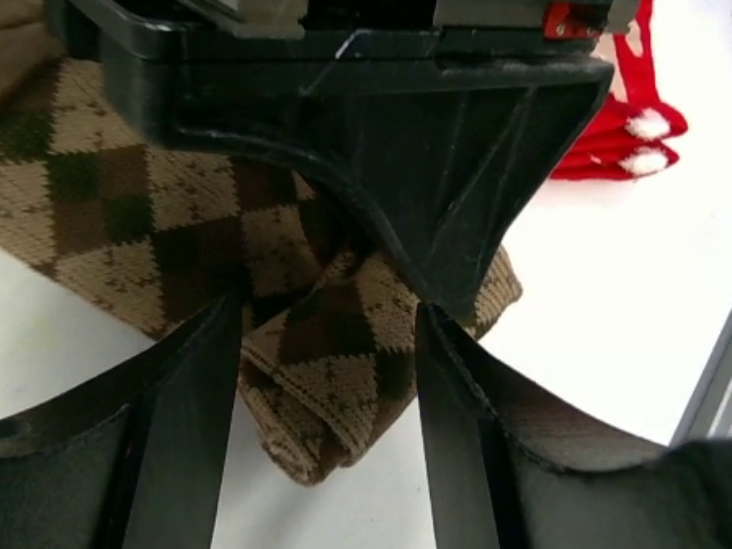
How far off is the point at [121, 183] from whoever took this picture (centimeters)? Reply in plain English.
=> From where the picture was taken, the point at [121, 183] is about 16.1cm away.
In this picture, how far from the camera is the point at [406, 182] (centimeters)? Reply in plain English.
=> The point at [406, 182] appears at a camera distance of 12.6cm.
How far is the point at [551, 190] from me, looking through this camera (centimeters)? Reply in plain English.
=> The camera is separated from the point at [551, 190] by 24.8cm.
